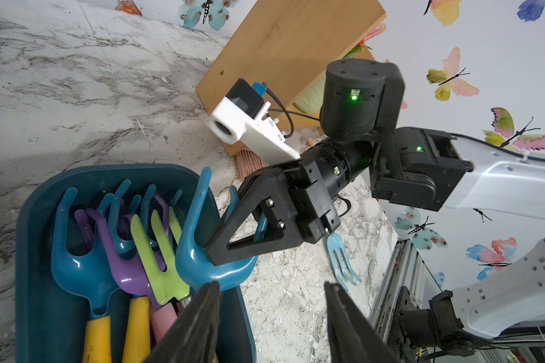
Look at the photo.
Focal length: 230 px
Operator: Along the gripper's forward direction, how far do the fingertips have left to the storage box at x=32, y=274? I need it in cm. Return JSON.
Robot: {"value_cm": 6}
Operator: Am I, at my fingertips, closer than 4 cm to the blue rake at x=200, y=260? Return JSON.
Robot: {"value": false}
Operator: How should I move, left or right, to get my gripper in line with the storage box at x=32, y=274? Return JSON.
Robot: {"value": "left"}
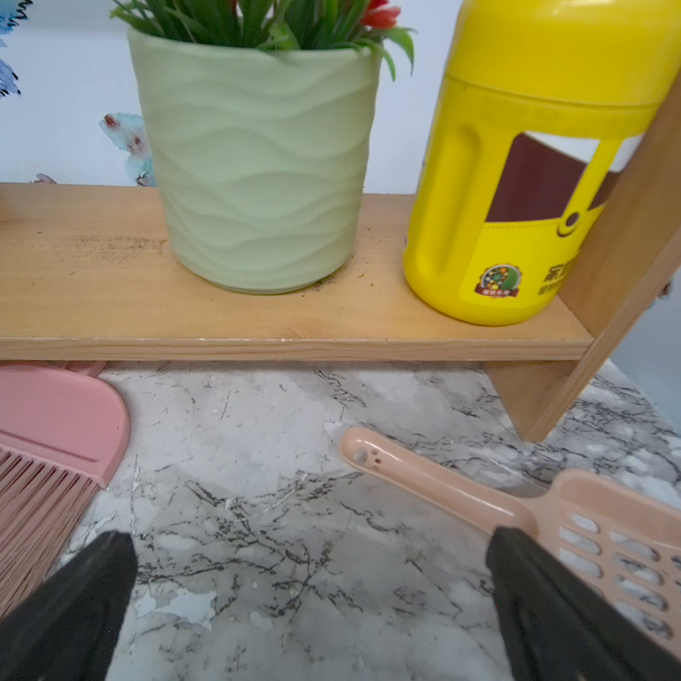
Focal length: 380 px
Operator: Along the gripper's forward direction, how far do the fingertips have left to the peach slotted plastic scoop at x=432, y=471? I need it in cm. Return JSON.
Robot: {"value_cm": 8}
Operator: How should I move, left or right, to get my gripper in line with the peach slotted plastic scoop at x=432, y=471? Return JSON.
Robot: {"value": "right"}
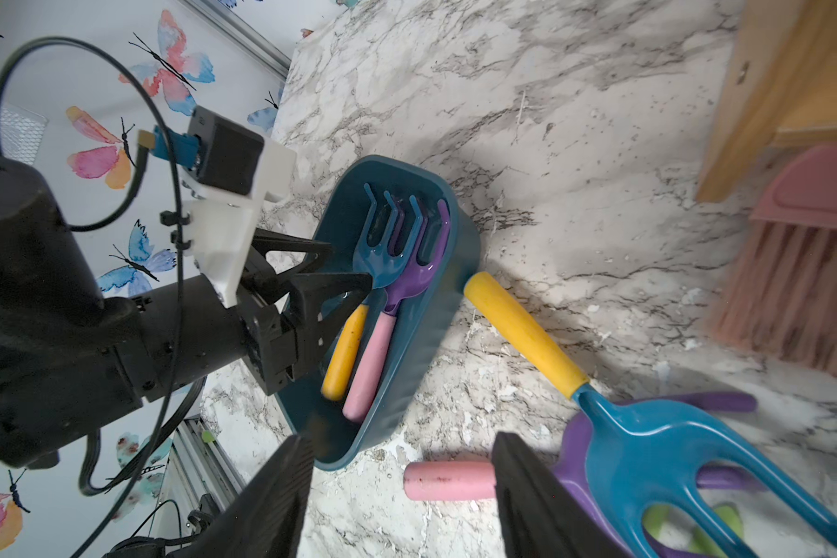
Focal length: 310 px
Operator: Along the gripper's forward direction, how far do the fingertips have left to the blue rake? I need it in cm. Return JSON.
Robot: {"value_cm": 5}
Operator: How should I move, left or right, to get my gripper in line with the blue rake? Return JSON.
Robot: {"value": "right"}
